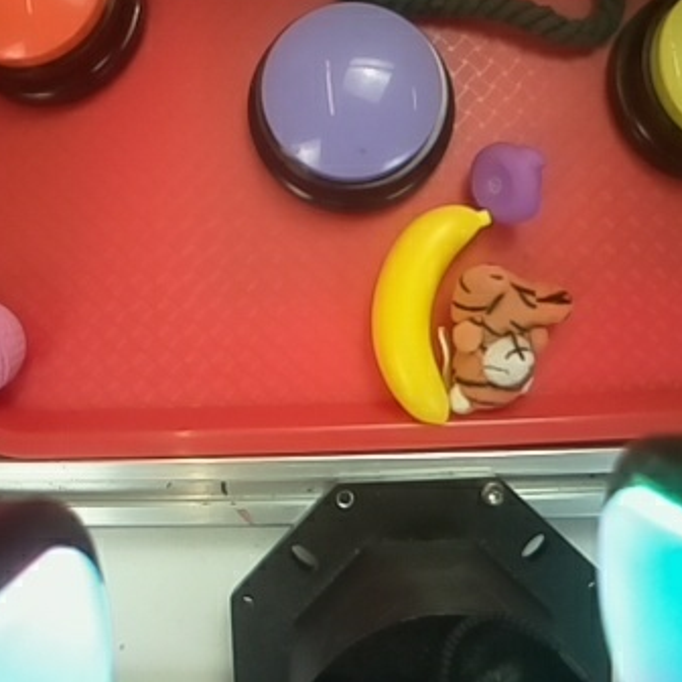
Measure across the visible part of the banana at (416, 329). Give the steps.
Real size ≈ 8.4 cm
Edges: (401, 405), (443, 205)
Size in pixels = √((443 − 401)² + (405 − 205)²) = 204 px
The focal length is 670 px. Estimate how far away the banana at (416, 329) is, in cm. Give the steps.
Distance = focal length × real size ÷ size in pixels = 670 × 8.4 ÷ 204 = 27.6 cm
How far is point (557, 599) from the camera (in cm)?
26.6
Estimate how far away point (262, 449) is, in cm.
27.8
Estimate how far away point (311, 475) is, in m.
0.28
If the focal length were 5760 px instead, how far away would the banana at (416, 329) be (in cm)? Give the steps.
Distance = focal length × real size ÷ size in pixels = 5760 × 8.4 ÷ 204 = 237.2 cm
